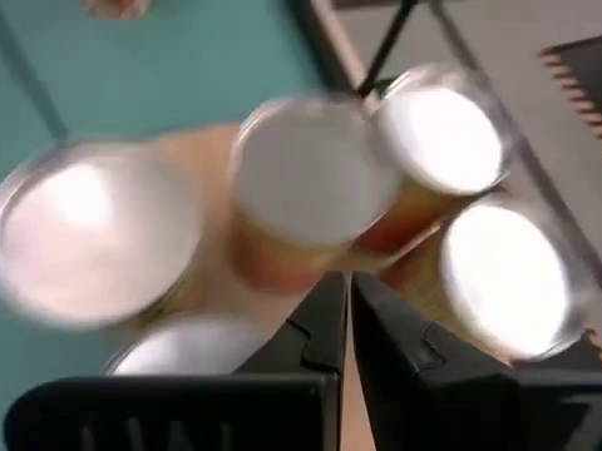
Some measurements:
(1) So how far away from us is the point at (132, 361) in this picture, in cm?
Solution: around 13.1 cm
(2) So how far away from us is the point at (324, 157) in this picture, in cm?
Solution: around 17.4 cm
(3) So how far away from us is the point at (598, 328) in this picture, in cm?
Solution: around 129.6 cm
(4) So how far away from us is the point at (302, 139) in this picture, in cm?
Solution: around 17.4 cm
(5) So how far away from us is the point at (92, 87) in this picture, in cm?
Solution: around 32.3 cm
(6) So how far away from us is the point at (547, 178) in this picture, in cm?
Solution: around 149.2 cm
